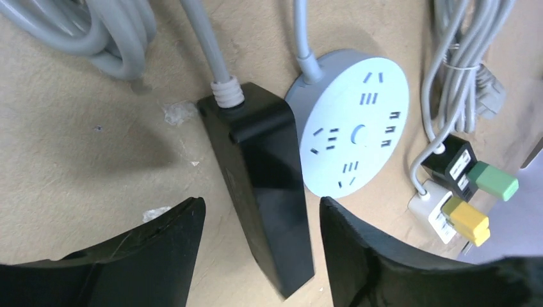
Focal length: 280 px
Input: how far do the fingers have to go forward to get to the green plug
No need to be exact.
Output: 116 mm
Input: gripper has to go left to reach the green plug?
Output: nope
